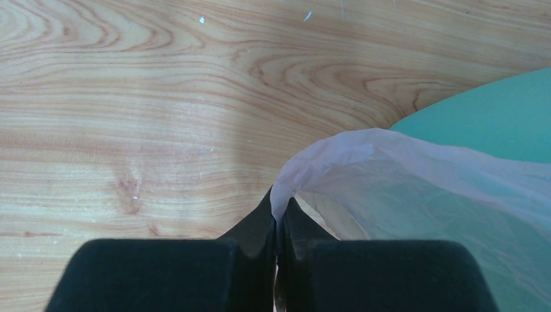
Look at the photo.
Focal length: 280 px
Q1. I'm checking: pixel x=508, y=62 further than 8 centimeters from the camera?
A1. yes

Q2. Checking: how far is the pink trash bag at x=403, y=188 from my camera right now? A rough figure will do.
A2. about 20 centimeters

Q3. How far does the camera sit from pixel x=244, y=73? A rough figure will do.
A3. about 17 centimeters

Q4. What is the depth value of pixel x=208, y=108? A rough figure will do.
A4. about 18 centimeters

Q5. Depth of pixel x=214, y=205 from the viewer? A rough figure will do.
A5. about 19 centimeters

